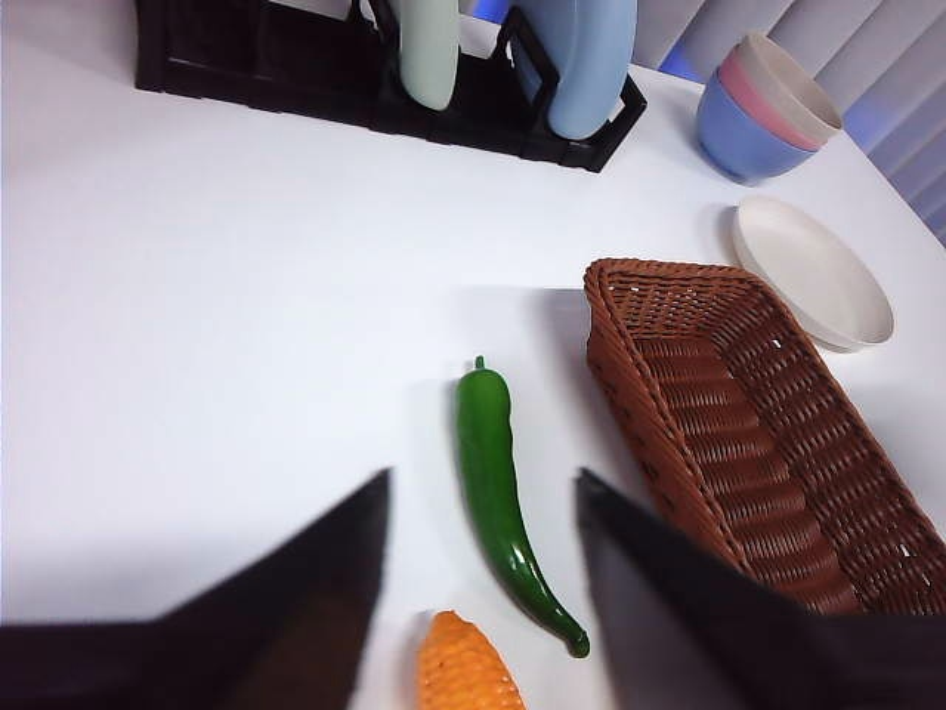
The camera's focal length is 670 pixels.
| the cucumber L-R distance from jaws (cm; positive means right) | +1.0 |
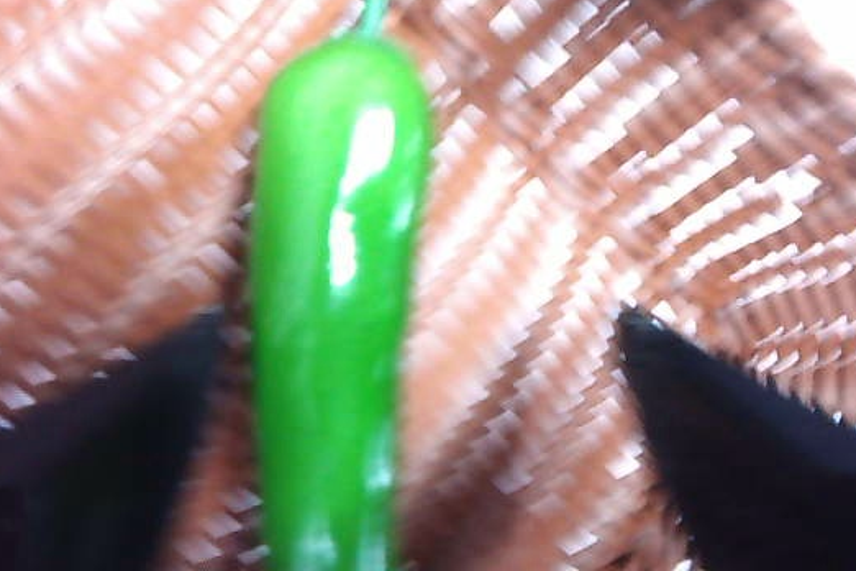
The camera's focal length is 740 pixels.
| the cucumber seen at (335, 309) L-R distance from jaws (cm; count right as positive) | -1.4 |
